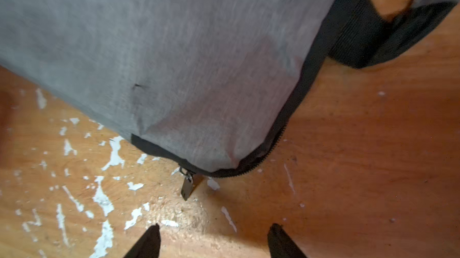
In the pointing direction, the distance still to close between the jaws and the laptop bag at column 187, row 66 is 3.6 cm.
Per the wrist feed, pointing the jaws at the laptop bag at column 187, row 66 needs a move up.
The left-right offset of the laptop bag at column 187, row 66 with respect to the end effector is 1.7 cm left.
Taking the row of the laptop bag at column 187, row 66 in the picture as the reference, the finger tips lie below it.
